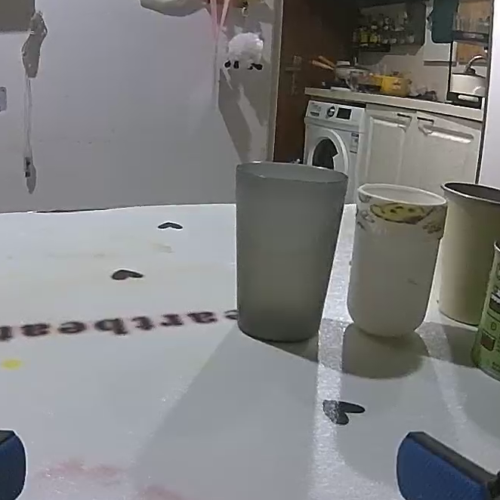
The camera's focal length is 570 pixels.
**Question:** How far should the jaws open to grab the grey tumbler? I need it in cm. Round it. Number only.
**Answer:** 6

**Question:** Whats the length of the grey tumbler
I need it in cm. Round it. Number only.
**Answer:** 13

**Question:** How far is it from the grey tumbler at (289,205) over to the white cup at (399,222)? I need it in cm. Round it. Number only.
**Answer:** 8

